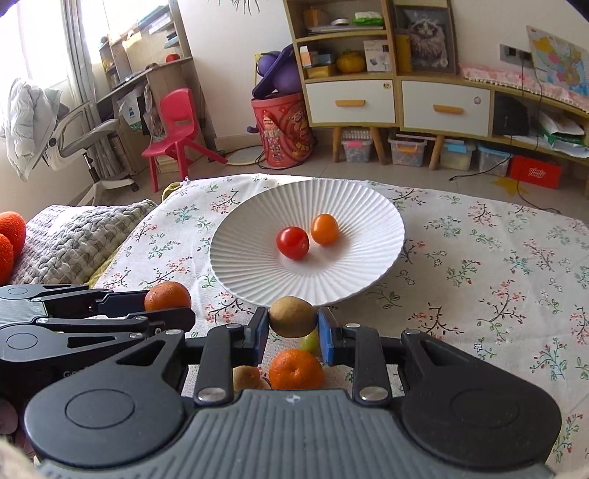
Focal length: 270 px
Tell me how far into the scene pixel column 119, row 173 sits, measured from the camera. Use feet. 6 ft
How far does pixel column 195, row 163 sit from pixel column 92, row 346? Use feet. 5 ft
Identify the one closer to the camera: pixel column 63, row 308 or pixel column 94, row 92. Pixel column 63, row 308
